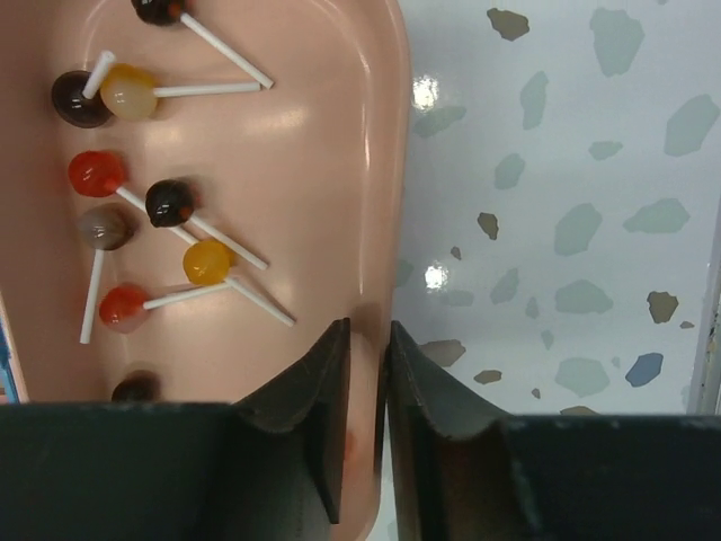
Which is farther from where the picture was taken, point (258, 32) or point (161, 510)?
point (258, 32)

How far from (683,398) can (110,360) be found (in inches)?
8.73

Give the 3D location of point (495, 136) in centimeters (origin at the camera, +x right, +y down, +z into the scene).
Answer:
(4.0, -4.5, 14.2)

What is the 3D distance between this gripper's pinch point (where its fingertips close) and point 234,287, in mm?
46

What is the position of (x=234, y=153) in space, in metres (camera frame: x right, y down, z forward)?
(-0.042, -0.039, 0.138)

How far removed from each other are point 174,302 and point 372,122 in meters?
0.089

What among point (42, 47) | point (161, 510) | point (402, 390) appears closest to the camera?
point (161, 510)

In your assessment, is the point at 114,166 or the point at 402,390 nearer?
the point at 402,390

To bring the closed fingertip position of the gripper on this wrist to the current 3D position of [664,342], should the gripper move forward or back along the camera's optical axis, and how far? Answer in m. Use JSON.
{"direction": "forward", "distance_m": 0.019}

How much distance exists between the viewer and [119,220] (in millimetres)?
139

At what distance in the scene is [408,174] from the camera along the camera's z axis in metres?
0.146

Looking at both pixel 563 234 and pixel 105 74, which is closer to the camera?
pixel 105 74

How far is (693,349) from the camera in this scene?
17.0 cm

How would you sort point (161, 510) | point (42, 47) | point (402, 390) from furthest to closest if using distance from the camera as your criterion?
1. point (42, 47)
2. point (402, 390)
3. point (161, 510)

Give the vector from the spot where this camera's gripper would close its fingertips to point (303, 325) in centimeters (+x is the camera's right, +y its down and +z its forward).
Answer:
(-2.2, -0.1, 0.8)

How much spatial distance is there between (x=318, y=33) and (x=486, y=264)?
0.300 ft

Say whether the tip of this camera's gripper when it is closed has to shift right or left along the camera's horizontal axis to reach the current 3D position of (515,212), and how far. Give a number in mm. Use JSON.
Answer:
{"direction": "right", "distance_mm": 51}

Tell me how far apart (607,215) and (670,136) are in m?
0.031

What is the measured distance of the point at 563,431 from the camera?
3.3 centimetres

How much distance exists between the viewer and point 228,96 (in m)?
0.133

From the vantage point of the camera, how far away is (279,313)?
154 mm

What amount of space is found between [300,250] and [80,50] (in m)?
0.086

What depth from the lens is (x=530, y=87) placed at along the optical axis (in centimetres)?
13.7

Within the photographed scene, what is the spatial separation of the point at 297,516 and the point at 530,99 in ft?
0.434

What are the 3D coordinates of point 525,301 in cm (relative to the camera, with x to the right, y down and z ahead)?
(5.7, 0.9, 16.2)

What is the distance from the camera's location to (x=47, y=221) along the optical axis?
13.1cm

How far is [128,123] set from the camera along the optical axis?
13.4 centimetres
